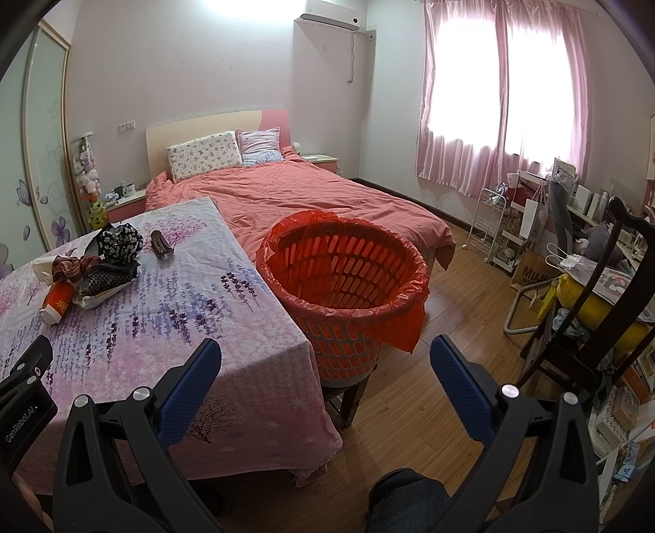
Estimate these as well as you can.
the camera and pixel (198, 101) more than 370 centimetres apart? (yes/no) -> no
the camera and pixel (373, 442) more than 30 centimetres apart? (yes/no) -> yes
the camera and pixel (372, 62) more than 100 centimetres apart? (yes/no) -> yes
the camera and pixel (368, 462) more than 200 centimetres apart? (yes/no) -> no
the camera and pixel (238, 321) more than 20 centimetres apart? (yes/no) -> yes
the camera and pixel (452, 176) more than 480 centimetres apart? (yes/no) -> no
